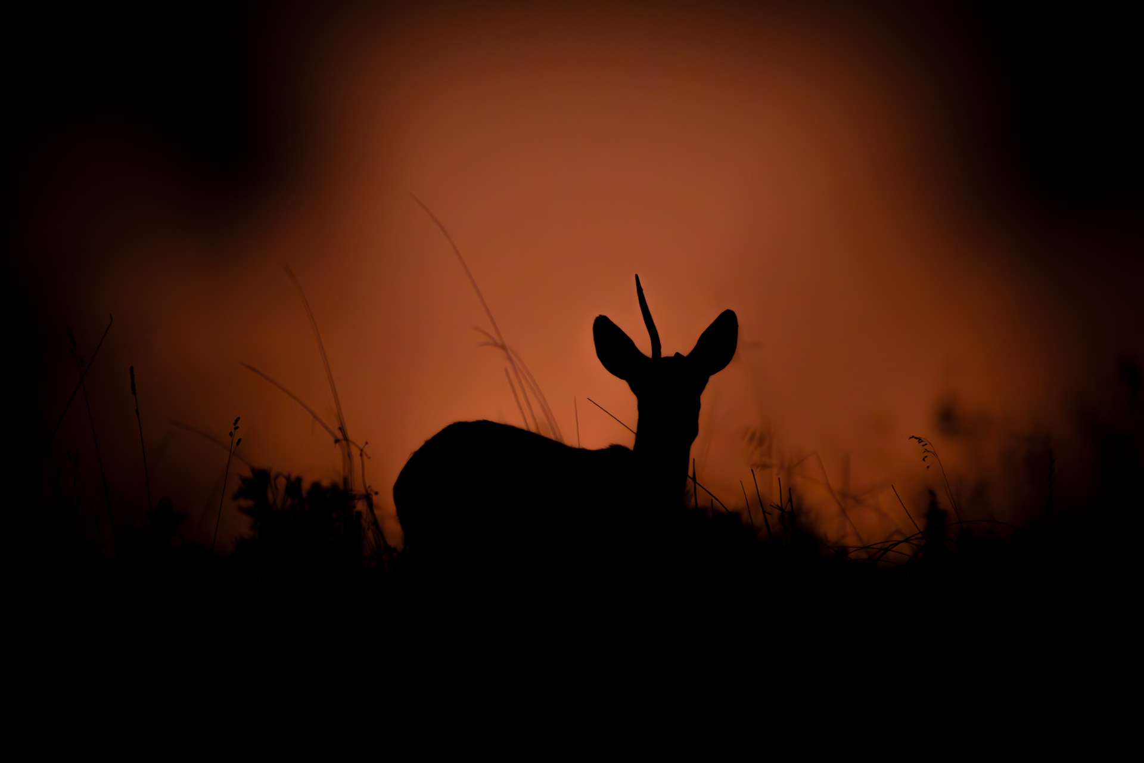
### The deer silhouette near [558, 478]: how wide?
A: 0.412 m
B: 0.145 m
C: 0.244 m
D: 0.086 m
C: 0.244 m

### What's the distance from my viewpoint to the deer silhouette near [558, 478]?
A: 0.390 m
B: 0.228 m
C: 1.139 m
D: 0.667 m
C: 1.139 m

